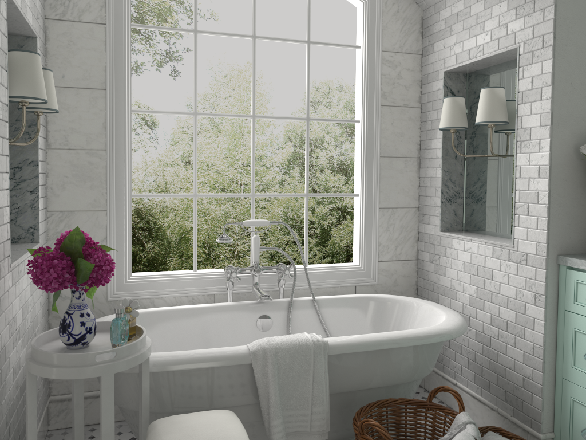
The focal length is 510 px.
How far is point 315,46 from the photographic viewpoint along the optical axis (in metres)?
8.79

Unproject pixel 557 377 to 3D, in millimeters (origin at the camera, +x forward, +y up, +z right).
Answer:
(2630, -926, 1370)

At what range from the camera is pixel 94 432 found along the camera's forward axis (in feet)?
9.88

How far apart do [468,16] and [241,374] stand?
8.25 ft

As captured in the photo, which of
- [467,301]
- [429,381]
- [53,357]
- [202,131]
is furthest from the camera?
[202,131]

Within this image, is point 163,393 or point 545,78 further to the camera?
point 545,78

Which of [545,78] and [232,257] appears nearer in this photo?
[545,78]

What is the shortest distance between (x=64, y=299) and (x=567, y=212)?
286 cm

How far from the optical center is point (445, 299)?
343 cm

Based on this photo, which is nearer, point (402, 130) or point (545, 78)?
point (545, 78)

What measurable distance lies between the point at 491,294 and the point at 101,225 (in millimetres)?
2367

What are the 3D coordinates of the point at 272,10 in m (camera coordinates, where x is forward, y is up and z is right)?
(8.53, 3.17, -0.35)

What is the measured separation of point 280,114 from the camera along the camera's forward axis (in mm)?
8661

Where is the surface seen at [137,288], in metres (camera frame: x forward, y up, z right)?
(3.15, -0.56, -0.96)

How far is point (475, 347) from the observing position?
313 cm

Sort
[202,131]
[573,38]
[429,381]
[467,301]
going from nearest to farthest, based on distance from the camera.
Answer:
[573,38] → [467,301] → [429,381] → [202,131]

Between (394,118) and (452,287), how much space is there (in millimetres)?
1237

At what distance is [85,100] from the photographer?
3011mm

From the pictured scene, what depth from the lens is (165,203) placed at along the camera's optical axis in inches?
321

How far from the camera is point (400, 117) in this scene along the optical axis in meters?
3.66

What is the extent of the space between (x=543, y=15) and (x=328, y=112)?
6.38 m

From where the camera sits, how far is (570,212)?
2.63m

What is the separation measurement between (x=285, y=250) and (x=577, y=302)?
255 inches
